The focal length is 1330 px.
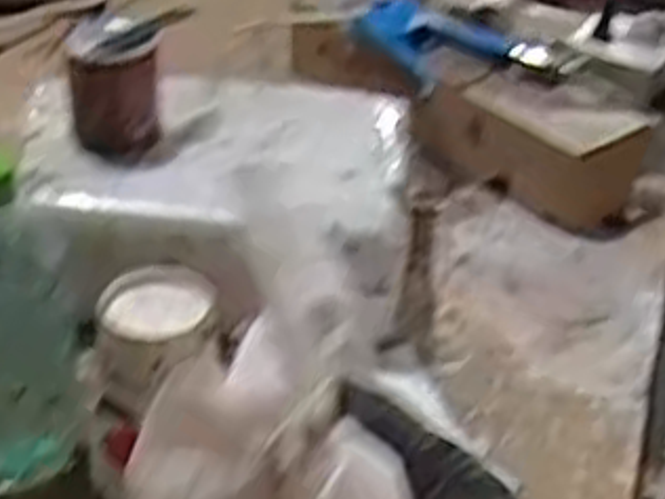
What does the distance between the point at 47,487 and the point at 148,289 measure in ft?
0.454

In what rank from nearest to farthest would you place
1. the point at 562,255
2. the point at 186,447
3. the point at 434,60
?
the point at 186,447, the point at 562,255, the point at 434,60

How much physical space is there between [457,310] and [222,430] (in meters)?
0.399

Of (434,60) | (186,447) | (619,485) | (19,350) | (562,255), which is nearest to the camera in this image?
(186,447)

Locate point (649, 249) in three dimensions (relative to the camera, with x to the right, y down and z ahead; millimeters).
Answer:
(234, 1, 996)

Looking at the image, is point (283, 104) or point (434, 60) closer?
point (283, 104)

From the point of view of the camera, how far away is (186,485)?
54.8cm

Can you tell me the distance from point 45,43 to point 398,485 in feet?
2.544

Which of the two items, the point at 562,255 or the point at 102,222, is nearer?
the point at 102,222

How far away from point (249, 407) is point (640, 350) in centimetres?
42.8

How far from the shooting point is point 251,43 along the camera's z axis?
119.3 centimetres

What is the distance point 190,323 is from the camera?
713mm

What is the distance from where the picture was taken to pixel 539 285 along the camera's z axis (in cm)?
94.9

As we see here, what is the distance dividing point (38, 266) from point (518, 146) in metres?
0.429

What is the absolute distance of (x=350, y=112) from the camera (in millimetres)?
1022

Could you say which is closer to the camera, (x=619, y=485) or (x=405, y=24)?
(x=619, y=485)

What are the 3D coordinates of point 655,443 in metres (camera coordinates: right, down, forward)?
(0.210, 0.126, 0.869)

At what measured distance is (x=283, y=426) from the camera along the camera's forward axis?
556mm

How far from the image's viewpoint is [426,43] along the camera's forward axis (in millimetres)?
1091

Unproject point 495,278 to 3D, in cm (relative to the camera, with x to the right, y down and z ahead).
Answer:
(11.7, 2.2, 96.3)

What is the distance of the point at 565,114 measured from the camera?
1025 millimetres

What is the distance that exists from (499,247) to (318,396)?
477 millimetres

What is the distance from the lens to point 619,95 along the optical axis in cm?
103.1
